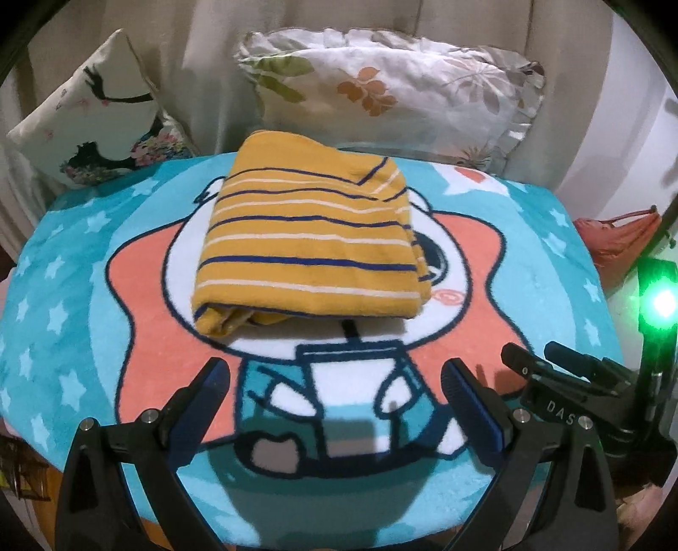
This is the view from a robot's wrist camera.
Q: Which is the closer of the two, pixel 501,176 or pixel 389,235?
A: pixel 389,235
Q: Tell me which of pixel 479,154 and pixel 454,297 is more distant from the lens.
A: pixel 479,154
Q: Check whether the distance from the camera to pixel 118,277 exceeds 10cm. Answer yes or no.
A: Yes.
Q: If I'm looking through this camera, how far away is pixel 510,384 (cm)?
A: 20.7
